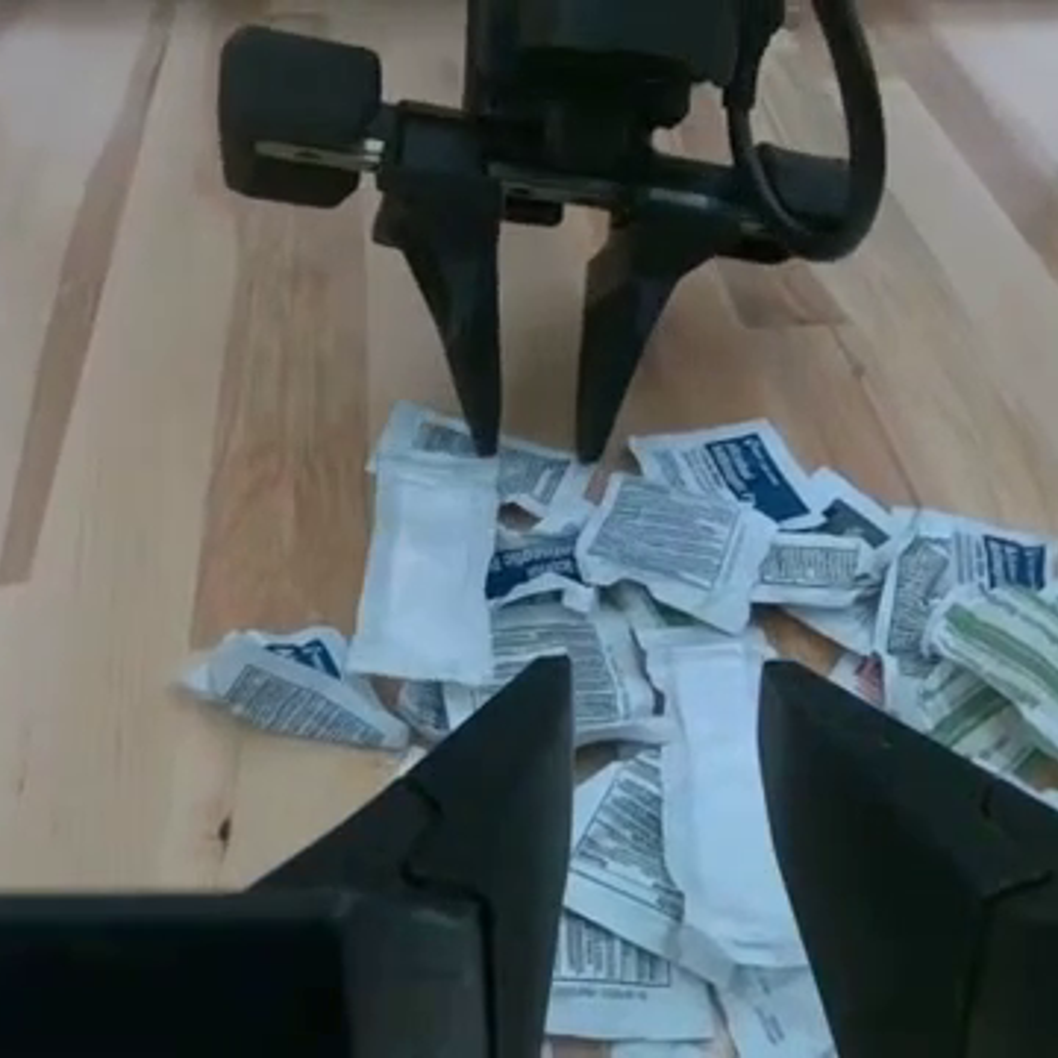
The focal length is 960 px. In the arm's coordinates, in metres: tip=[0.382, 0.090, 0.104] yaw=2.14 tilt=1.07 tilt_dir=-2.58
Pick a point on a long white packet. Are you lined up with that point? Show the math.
Long white packet: pixel (421, 627)
Where the gripper would land if lowered straight down: (619, 970)
Error right in the picture ≈ -0.048 m
Error up in the picture ≈ 0.081 m
Picture right, in the arm's axes = (cos(yaw), sin(yaw)) = (cos(2.14), sin(2.14)) = (-0.539, 0.842)
Picture up, in the arm's axes = (-sin(yaw), cos(yaw)) = (-0.842, -0.539)
Move = error right × picture right + error up × picture up = -0.048 × (-0.539, 0.842) + 0.081 × (-0.842, -0.539) = (-0.042, -0.084) m
Target = tip + move = (0.382, 0.090) + (-0.042, -0.084) = (0.340, 0.006) m
Length of the move = √((-0.042)² + (-0.084)²) = 0.094 m
Lined up (within 0.02 m)? 0.094 ≥ 0.02, so no
